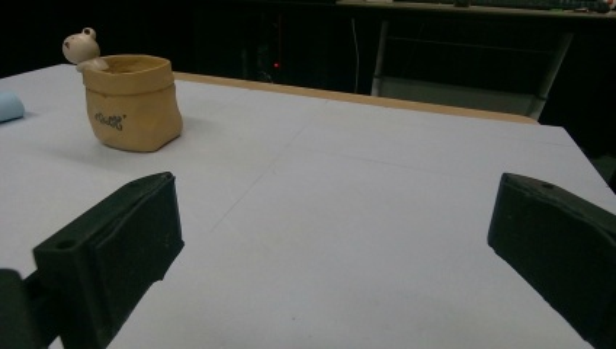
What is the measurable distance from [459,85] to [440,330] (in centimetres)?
162.8

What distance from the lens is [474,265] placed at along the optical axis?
0.190m

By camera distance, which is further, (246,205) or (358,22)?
(358,22)

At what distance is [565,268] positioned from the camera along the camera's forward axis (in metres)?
0.067

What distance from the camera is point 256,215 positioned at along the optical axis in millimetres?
224

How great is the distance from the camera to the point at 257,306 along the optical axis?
0.163 m

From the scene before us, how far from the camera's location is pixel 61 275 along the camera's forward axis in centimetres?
5.3

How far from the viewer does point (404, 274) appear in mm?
183

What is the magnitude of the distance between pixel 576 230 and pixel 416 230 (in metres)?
0.154

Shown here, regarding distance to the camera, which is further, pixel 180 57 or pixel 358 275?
pixel 180 57

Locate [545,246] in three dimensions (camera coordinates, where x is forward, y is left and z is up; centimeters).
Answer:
(7.2, -5.6, -1.7)

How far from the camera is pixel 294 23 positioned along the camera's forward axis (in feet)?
5.664

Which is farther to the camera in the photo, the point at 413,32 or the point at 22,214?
the point at 413,32

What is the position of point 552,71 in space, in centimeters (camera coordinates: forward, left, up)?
(132.5, -106.0, 43.8)

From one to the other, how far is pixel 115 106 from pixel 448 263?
29.2 cm

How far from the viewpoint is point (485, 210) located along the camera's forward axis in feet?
0.776

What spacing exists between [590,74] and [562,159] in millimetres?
1501
